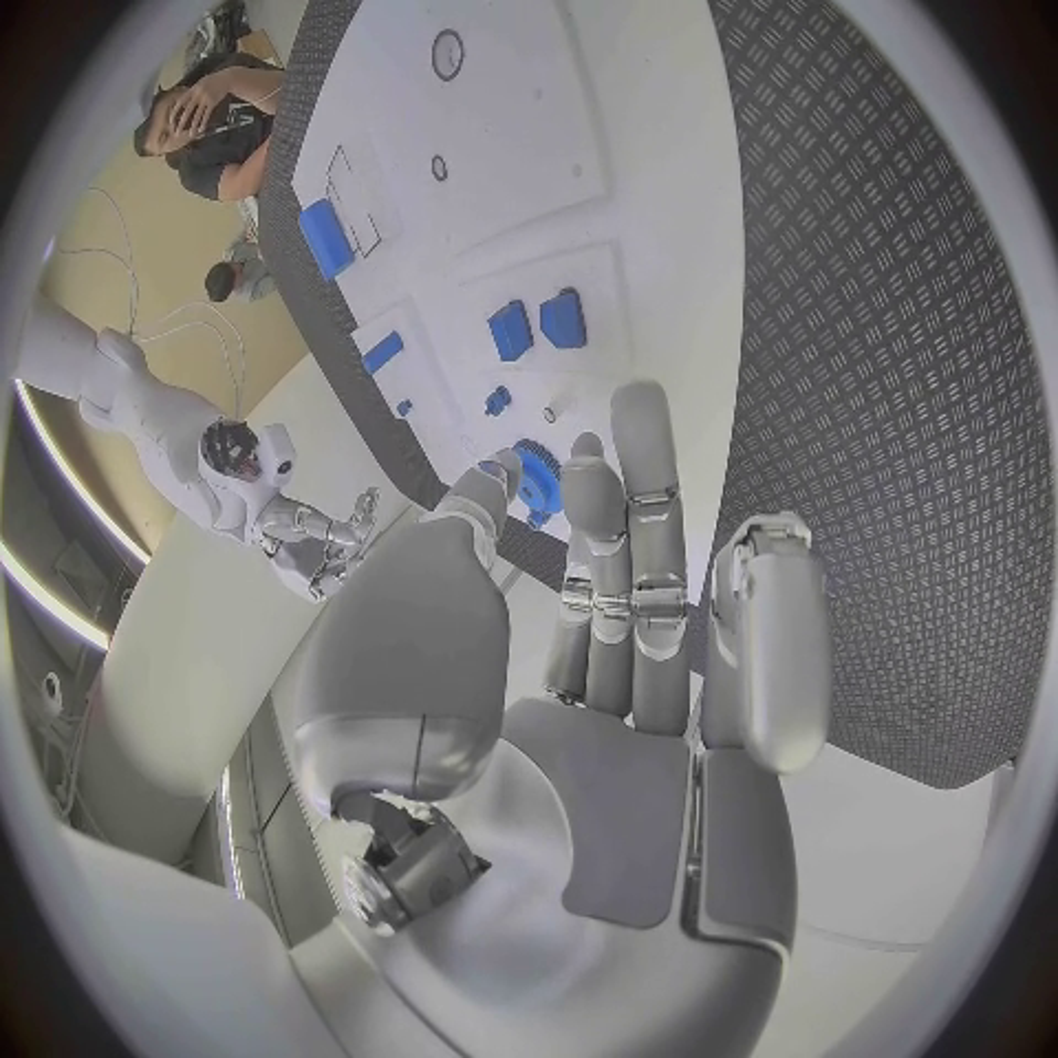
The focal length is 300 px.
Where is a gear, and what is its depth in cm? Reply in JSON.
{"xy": [536, 483], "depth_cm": 22.5}
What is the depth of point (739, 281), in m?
0.081
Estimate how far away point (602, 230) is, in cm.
9.8
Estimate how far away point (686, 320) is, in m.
0.103
